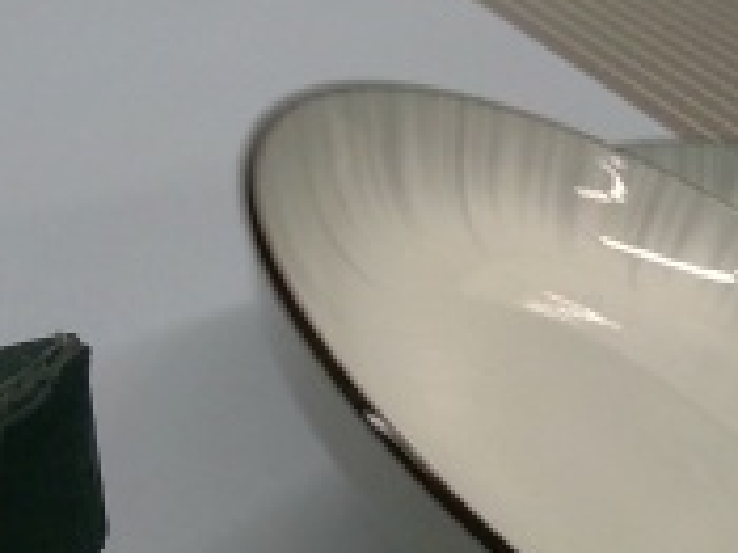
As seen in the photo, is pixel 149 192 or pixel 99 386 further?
pixel 149 192

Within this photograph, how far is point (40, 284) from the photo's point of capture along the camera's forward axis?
0.249 m

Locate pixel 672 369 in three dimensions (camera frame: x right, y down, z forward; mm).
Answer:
(75, 23, 220)

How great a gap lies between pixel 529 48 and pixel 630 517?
0.248 m

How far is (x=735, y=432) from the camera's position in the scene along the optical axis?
0.686 ft

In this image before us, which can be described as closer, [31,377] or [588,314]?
[31,377]

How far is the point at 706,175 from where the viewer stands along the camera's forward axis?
256 millimetres

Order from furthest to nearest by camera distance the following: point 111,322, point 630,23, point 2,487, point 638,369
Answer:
point 630,23
point 111,322
point 638,369
point 2,487

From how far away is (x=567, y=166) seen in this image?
23.3 cm

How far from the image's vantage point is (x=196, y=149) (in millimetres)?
305

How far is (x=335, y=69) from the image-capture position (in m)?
0.355

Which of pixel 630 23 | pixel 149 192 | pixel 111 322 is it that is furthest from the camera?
pixel 630 23

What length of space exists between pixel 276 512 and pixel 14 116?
178 millimetres

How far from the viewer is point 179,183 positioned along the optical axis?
29.0cm

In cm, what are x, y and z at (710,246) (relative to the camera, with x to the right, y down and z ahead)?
(8.9, -0.8, 23.2)

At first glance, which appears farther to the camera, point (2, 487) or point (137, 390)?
point (137, 390)

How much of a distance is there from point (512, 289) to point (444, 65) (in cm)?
17.2

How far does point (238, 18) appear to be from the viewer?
1.242ft

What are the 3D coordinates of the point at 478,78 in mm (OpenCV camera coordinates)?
(44, -78, 362)

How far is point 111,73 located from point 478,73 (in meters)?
0.137

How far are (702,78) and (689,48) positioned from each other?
26 mm

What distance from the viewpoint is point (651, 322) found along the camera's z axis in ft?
0.742

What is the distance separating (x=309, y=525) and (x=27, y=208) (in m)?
0.135
